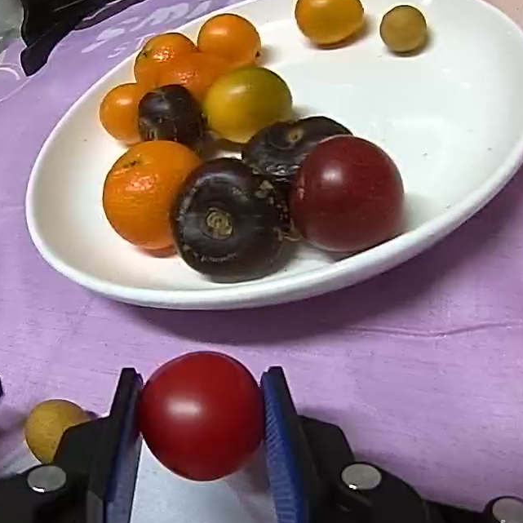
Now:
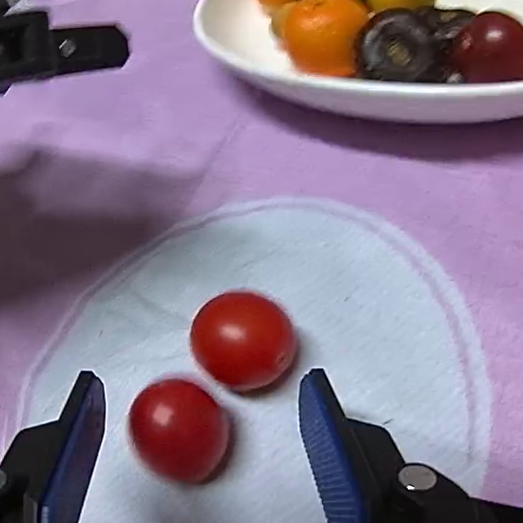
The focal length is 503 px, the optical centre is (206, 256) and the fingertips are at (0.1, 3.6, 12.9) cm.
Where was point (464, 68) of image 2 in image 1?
[302, 224]
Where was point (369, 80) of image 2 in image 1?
[192, 258]
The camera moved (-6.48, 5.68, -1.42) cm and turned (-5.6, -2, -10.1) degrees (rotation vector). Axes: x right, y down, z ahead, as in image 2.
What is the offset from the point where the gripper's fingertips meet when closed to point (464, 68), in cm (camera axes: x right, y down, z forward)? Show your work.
Match in image 1: (302, 224)
Lens distortion: too large to triangulate
Depth by eye ≈ 17.5 cm
Right of the camera ≈ 10.5 cm
Down from the camera ≈ -7.7 cm
From the fingertips = (right, down, depth) - fingertips = (10.5, -7.7, 17.5) - (0.1, 3.6, 12.9) = (10.4, -11.3, 4.6) cm
Between the fingers? no
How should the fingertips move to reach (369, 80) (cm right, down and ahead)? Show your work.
Match in image 1: (192, 258)
Lens distortion: too large to triangulate
Depth by eye ≈ 19.2 cm
Right of the camera ≈ 6.8 cm
Down from the camera ≈ -7.3 cm
From the fingertips = (right, down, depth) - fingertips = (6.8, -7.3, 19.2) - (0.1, 3.6, 12.9) = (6.7, -10.9, 6.3) cm
Between the fingers? no
